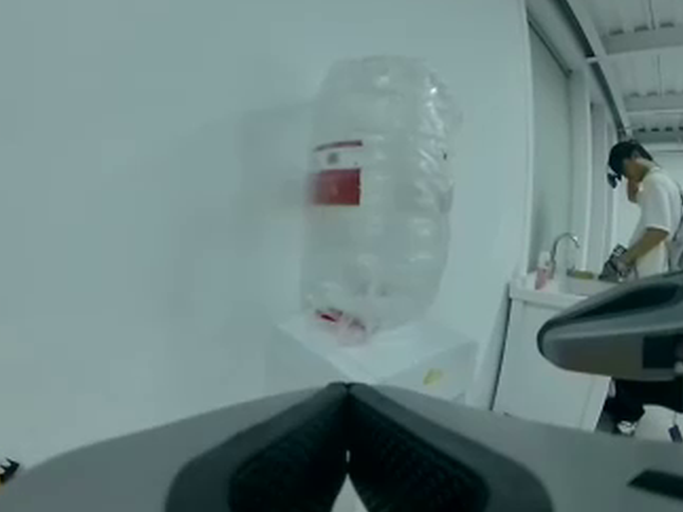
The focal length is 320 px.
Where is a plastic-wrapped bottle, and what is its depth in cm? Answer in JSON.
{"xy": [377, 214], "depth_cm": 47.8}
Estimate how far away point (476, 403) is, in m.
1.228
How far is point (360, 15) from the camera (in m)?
0.713
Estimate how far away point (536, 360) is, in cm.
118.7
